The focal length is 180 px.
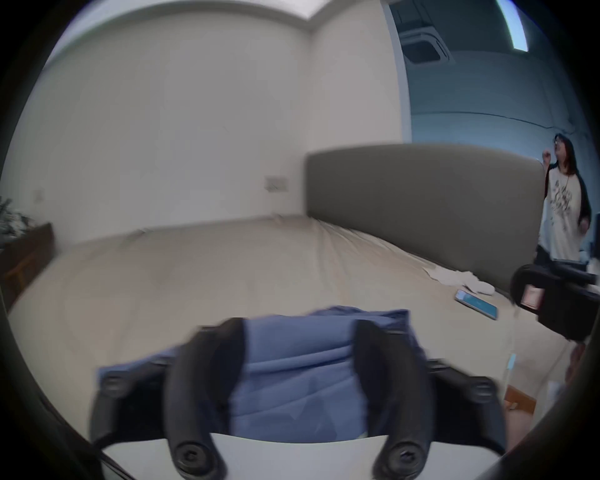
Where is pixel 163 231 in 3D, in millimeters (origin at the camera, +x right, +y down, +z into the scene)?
(-859, -62, 905)

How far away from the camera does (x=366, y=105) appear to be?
0.81 m

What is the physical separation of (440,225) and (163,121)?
1.62 m

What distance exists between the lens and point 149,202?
0.87 meters

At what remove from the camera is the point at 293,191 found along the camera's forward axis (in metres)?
1.39

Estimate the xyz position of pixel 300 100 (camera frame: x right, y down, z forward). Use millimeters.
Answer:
(1, -1140, 1153)

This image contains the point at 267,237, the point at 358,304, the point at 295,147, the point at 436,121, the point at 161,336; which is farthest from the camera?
the point at 436,121

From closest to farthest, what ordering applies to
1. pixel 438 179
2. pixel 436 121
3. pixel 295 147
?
pixel 438 179, pixel 295 147, pixel 436 121

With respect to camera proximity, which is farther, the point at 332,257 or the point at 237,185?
the point at 237,185

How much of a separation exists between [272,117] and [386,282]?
1.30m

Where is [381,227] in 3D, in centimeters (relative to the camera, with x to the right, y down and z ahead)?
(41.4, -6.6, 84.7)

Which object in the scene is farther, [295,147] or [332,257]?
[295,147]

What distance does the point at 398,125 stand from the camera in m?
0.69

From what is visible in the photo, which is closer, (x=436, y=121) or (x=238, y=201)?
(x=238, y=201)

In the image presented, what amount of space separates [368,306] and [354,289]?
8.0cm

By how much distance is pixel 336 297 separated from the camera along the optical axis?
1.431ft

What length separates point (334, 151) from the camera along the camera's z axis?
1036 mm

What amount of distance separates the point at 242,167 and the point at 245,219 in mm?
375

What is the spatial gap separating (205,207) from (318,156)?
869 mm

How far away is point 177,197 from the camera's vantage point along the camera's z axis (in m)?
0.97

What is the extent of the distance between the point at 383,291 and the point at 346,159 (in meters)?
0.80

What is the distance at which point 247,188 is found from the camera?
120.3 cm

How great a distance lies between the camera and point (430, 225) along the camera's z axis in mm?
608
